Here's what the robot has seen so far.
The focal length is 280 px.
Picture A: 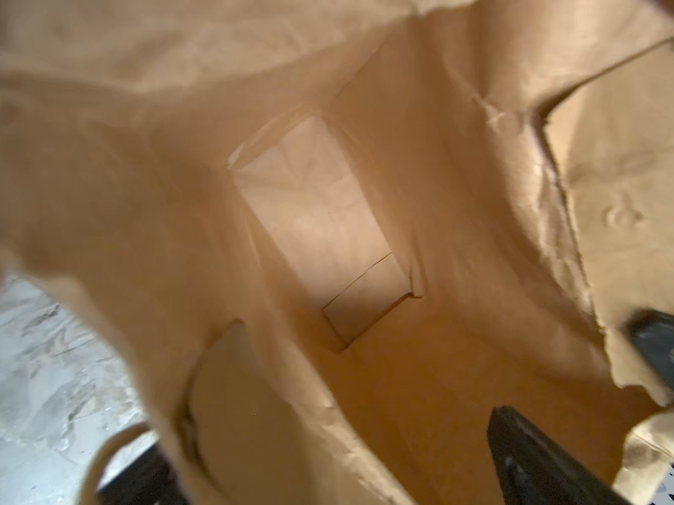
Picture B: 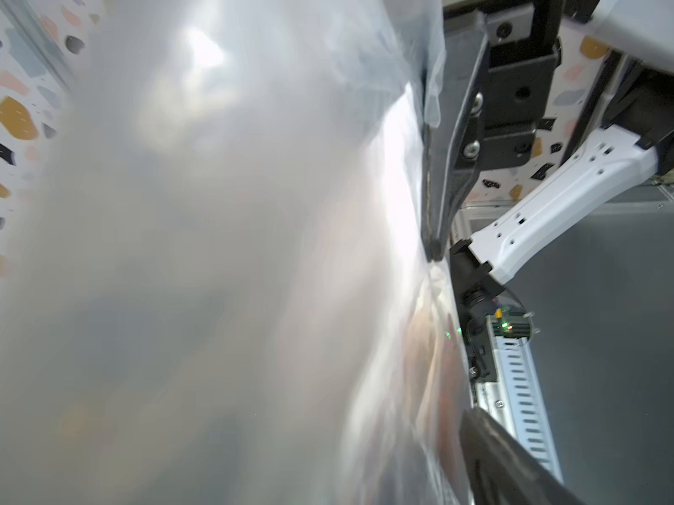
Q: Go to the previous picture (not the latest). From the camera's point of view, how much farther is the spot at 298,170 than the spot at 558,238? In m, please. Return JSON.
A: {"estimate_m": 0.152}
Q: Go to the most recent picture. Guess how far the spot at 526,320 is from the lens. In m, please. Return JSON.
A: {"estimate_m": 0.452}
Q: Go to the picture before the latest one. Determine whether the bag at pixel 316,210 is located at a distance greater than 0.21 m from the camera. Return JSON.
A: {"estimate": true}
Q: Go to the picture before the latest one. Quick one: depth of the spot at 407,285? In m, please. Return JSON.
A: {"estimate_m": 0.316}
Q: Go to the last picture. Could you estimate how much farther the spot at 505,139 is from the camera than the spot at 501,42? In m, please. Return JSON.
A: {"estimate_m": 0.026}
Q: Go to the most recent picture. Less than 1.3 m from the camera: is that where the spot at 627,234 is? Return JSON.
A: {"estimate": true}
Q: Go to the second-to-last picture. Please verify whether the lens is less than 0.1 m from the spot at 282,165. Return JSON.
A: {"estimate": false}
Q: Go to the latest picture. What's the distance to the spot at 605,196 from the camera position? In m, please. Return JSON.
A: {"estimate_m": 0.308}
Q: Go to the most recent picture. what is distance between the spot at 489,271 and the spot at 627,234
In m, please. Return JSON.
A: {"estimate_m": 0.425}
